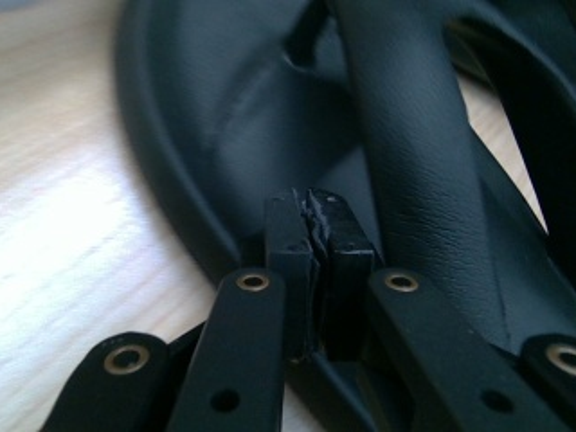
Check which of the surface at <396, 245> and the surface at <2, 87> is farther from the camera. Answer: The surface at <2, 87> is deeper.
Can you tell how far the surface at <0, 359> is from the camera? A rough figure will do. Answer: Roughly 10 centimeters from the viewpoint.
Please tell me whether the surface at <256, 278> or the surface at <186, 35> is farther from the camera. Answer: The surface at <186, 35>, it's more distant.
What distance separates the surface at <211, 152> from the camera? A rough figure will do. Answer: Estimated at 12 centimeters.
Find the depth of the surface at <24, 92>. A rough figure will do. Answer: Approximately 12 centimeters.
From the surface at <186, 35>, how far is the surface at <2, 87>? A rough figure will do. Answer: About 6 centimeters.
If I drew a straight line from the surface at <24, 92> to the surface at <211, 152>, how long would it be? A rough figure will do. Answer: I get 6 centimeters.
